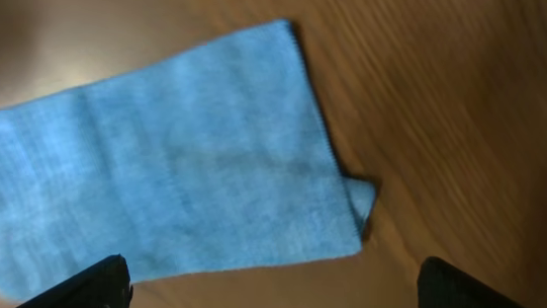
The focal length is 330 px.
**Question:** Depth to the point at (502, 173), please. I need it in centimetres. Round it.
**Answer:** 28 centimetres

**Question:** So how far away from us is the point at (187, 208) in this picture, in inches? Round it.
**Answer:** 11 inches

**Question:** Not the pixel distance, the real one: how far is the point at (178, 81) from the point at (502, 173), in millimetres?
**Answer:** 280 millimetres

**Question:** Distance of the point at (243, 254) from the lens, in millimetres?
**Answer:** 283 millimetres

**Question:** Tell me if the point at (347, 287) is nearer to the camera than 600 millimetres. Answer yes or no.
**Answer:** yes

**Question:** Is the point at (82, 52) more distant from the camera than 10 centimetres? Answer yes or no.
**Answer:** yes

